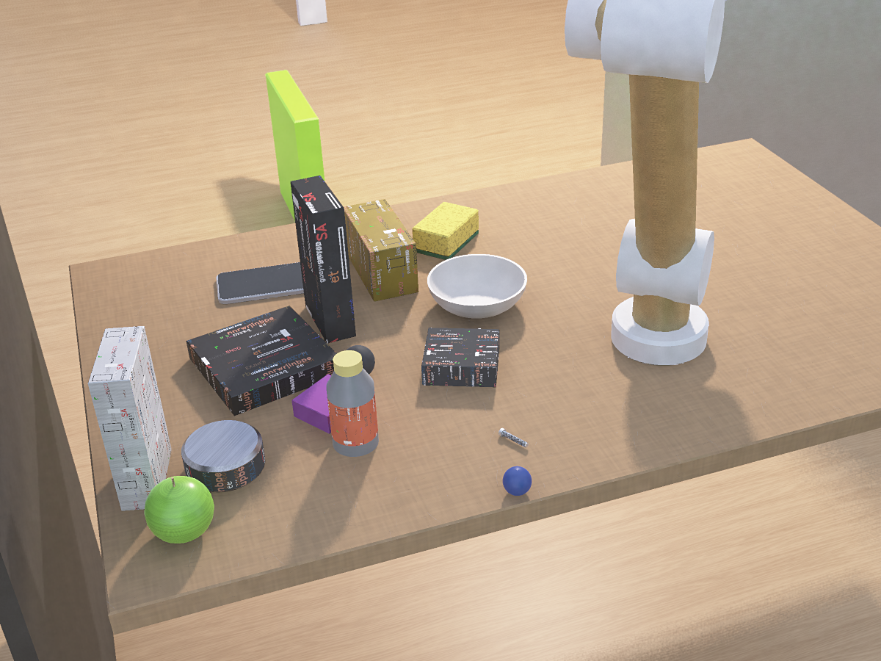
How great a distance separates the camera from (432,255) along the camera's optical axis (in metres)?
1.54

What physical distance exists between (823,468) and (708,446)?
0.97 meters

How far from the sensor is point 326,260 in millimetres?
1308

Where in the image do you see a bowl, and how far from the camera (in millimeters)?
[477, 285], 1461 millimeters

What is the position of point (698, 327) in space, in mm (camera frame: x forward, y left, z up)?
(1310, -308, 4)

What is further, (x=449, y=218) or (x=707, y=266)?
(x=449, y=218)

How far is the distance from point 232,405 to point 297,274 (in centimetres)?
30.3

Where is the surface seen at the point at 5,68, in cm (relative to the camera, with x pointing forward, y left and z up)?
(401.0, 158.8, 95.6)

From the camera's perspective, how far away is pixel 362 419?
3.814ft

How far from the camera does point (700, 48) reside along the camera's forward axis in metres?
0.97

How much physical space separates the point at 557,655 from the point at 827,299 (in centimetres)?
69.5

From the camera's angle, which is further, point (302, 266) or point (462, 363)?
point (302, 266)

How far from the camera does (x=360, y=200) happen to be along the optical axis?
9.926ft

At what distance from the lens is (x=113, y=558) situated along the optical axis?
3.520 feet

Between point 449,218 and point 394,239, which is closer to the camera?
point 394,239

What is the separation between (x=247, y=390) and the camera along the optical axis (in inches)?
49.16

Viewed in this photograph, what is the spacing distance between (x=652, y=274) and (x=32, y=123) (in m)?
2.86

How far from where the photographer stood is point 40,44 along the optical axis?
422.2 centimetres
